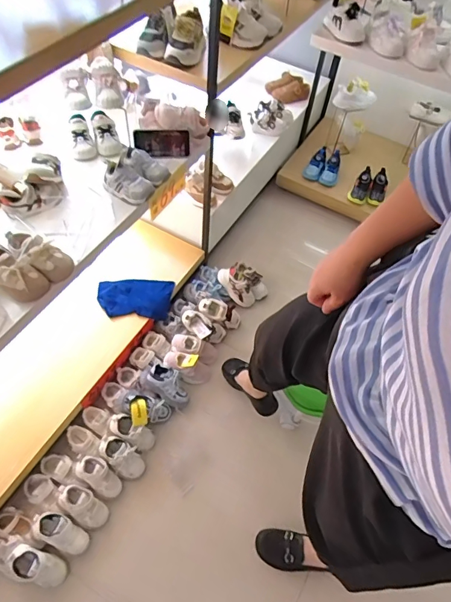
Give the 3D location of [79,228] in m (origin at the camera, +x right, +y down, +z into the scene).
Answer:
(-0.338, -0.169, 0.989)

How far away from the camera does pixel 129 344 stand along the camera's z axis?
4.582 feet

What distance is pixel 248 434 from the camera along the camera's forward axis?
130.9 centimetres

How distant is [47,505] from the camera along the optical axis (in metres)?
1.14

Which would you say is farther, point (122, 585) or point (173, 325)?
point (173, 325)

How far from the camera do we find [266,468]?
4.161 ft

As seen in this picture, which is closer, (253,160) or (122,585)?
(122,585)

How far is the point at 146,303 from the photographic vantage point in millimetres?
1419

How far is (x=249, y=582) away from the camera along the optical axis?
1127 mm

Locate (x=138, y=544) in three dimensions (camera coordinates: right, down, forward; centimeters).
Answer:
(-23.5, 65.7, 114.7)

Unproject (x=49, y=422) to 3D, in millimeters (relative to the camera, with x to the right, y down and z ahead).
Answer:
(-518, 357, 1251)

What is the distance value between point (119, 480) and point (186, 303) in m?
0.61

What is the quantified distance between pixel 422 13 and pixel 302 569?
1.77m

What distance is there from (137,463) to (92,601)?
33.5 cm

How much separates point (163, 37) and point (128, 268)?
82.2 centimetres

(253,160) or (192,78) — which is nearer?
(192,78)

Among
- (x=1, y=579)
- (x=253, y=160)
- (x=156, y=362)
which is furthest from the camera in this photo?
(x=253, y=160)

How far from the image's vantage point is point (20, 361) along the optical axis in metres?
1.42

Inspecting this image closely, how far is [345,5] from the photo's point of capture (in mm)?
1414

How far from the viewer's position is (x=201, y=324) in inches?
56.08

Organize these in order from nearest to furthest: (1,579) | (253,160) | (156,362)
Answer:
(1,579) < (156,362) < (253,160)

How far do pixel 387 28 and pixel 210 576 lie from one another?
1.75m

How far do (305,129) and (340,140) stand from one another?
0.17m
